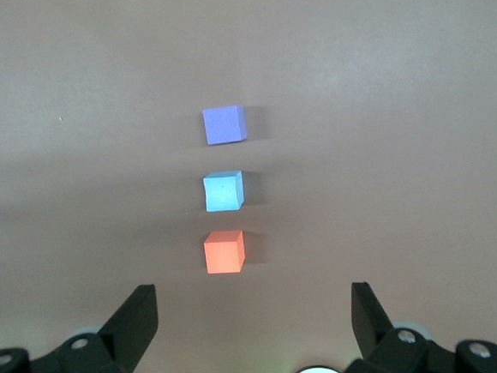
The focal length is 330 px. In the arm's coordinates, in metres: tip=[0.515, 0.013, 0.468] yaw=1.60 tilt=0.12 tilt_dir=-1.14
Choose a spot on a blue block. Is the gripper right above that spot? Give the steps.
Blue block: pixel (224, 122)
Spot straight below the gripper: (295, 159)
Offset right in the image: about -0.118 m
Offset up in the image: about 0.073 m
Image right, in the arm's axes = (cos(yaw), sin(yaw)) = (cos(1.60), sin(1.60)) = (-0.029, 1.000)
Image up, in the arm's axes = (-sin(yaw), cos(yaw)) = (-1.000, -0.029)
Move = offset right * image right + offset up * image up = -0.118 * (-0.029, 1.000) + 0.073 * (-1.000, -0.029) = (-0.070, -0.120) m
New position = tip + move = (0.515, 0.013) + (-0.070, -0.120) = (0.445, -0.107) m
Distance to move = sqrt((-0.070)^2 + (-0.120)^2) = 0.139 m
Lined up (within 0.02 m)? 0.139 >= 0.02, so no
